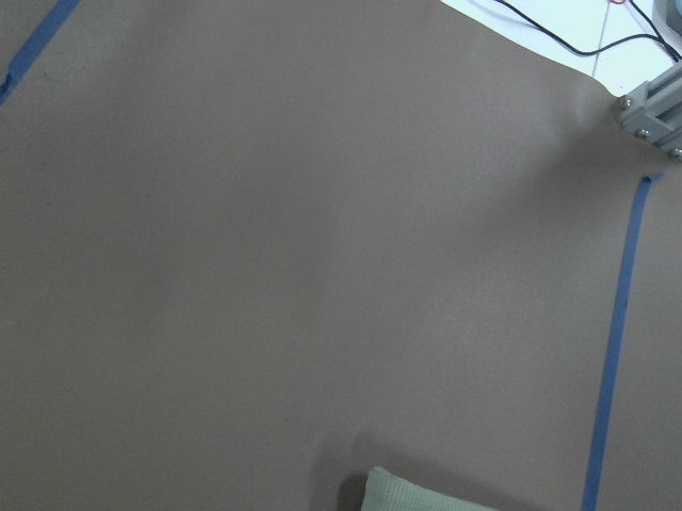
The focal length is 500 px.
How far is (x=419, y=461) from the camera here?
0.27m

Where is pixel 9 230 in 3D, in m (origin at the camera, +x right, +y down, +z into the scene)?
(-0.165, -0.014, 0.246)

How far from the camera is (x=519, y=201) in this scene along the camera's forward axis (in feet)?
1.10

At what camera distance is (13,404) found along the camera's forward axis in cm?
22.7

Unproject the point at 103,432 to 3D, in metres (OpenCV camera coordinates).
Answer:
(-0.112, 0.082, 0.233)

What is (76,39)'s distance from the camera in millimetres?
281

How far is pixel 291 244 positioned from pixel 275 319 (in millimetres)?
44

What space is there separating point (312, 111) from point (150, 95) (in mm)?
95

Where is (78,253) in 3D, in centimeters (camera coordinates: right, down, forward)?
(-13.4, -0.2, 25.1)

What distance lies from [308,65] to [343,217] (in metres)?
0.10

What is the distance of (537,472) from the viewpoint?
0.29m

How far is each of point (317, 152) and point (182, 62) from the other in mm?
96

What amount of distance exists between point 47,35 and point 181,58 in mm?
73

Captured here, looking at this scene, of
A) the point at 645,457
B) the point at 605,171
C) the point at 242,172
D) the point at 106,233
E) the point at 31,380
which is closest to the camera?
the point at 31,380

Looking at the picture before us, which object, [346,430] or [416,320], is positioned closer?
[346,430]

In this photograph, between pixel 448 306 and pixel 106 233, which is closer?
pixel 106 233

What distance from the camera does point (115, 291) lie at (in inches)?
9.90

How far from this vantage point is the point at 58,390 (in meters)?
0.23

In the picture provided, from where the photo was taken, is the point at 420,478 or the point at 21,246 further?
the point at 420,478

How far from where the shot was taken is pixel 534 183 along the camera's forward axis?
1.122ft

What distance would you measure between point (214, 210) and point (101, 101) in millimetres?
87

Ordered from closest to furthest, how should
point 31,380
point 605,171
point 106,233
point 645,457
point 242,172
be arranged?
point 31,380 < point 106,233 < point 242,172 < point 645,457 < point 605,171

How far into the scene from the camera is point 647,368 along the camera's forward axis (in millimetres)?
327
